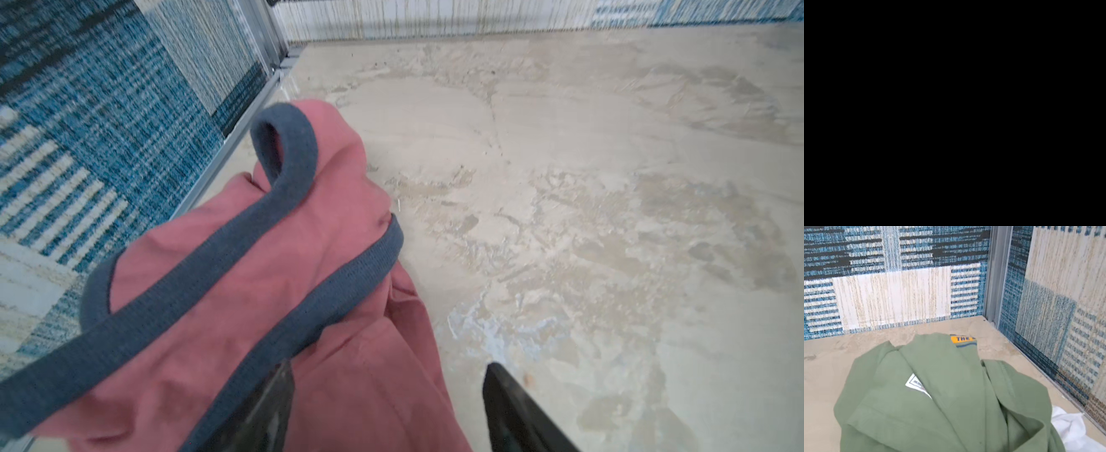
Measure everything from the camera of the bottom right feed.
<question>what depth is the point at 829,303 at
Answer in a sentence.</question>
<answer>Relative to the camera, the point at 829,303 sits at a depth of 45.5 centimeters.</answer>
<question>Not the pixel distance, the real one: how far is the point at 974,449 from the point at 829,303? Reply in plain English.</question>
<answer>Straight-line distance, the point at 974,449 to the point at 829,303: 42.6 centimeters.</answer>
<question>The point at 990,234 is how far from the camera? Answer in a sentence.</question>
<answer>The camera sees the point at 990,234 at a depth of 51.3 centimeters.</answer>
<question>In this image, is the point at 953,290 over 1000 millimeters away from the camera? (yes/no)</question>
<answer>no</answer>
